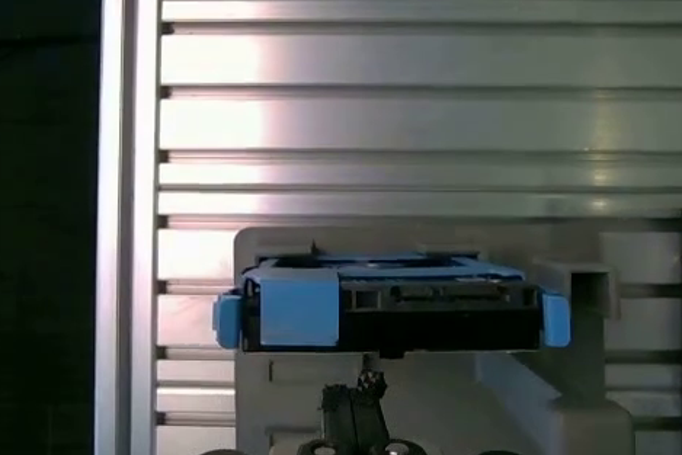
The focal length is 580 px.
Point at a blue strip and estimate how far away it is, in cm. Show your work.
Pixel: (556, 310)
Endpoints: (556, 294), (556, 346)
Apparent size = 346 − 294 = 52 px
True size ≈ 1.7 cm
Depth = focal length × true size / apparent size = 580 × 1.7 / 52 = 19.0 cm
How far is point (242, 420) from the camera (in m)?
0.34
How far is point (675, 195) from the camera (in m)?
0.34
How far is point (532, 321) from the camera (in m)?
0.19
